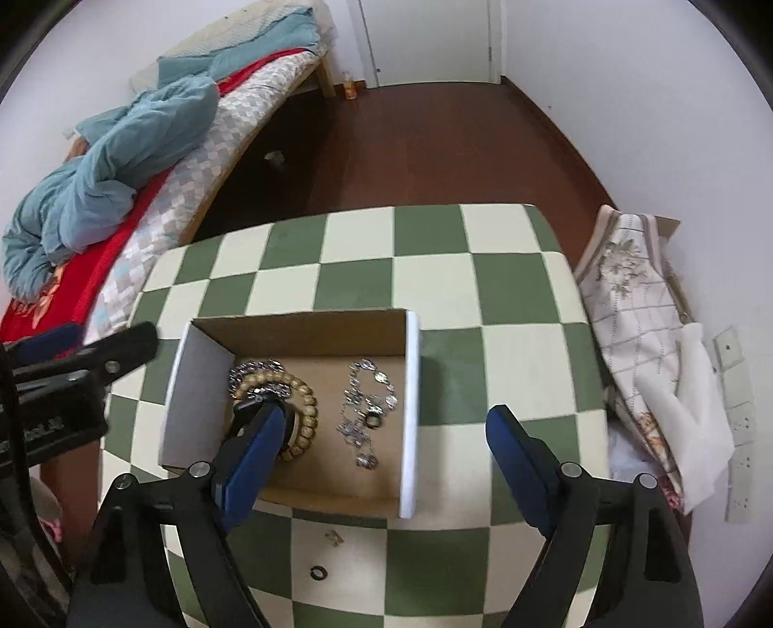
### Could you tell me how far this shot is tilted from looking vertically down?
approximately 30 degrees

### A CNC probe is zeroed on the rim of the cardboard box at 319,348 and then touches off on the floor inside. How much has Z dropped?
approximately 7 cm

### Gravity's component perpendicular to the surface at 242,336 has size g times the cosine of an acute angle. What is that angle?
approximately 85 degrees

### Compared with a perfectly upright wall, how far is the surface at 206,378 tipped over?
approximately 1 degree

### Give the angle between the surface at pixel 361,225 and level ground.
approximately 0 degrees

